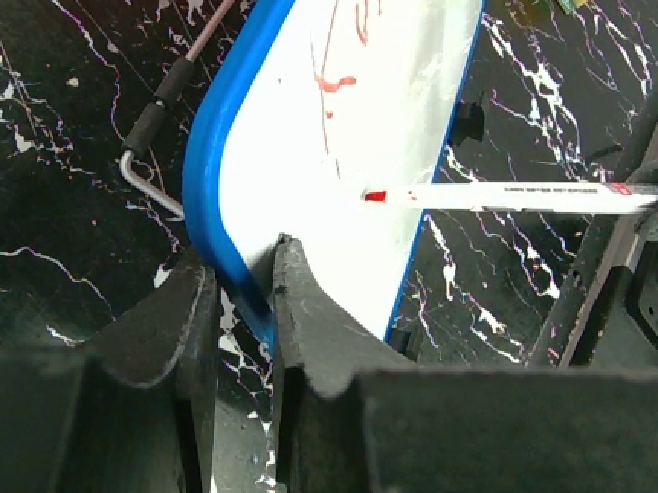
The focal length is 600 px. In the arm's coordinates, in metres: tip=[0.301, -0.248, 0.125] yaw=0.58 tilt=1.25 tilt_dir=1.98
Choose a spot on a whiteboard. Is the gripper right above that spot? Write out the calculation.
Whiteboard: pixel (330, 103)
Spot straight below the gripper: (241, 253)
Gap right in the image: about 0.017 m
Gap up in the image: about 0.038 m
Image right, in the arm's axes = (cos(yaw), sin(yaw)) = (cos(0.58), sin(0.58)) = (0.836, 0.548)
Image up, in the arm's axes = (-sin(yaw), cos(yaw)) = (-0.548, 0.836)
Move = gap right * image right + gap up * image up = 0.017 * (0.836, 0.548) + 0.038 * (-0.548, 0.836) = (-0.007, 0.041) m
New position = tip + move = (0.301, -0.248) + (-0.007, 0.041) = (0.294, -0.207) m
Length of the move = sqrt((-0.007)^2 + 0.041^2) = 0.042 m
Lined up (within 0.02 m)? 0.042 >= 0.02, so no
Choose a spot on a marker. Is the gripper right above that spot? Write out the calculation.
Marker: pixel (568, 197)
Spot straight below the gripper: (241, 253)
Gap right in the image: about 0.108 m
Gap up in the image: about 0.026 m
Image right, in the arm's axes = (cos(yaw), sin(yaw)) = (cos(0.58), sin(0.58)) = (0.836, 0.548)
Image up, in the arm's axes = (-sin(yaw), cos(yaw)) = (-0.548, 0.836)
Move = gap right * image right + gap up * image up = 0.108 * (0.836, 0.548) + 0.026 * (-0.548, 0.836) = (0.076, 0.081) m
New position = tip + move = (0.301, -0.248) + (0.076, 0.081) = (0.377, -0.167) m
Length of the move = sqrt(0.076^2 + 0.081^2) = 0.111 m
Lined up (within 0.02 m)? 0.111 >= 0.02, so no
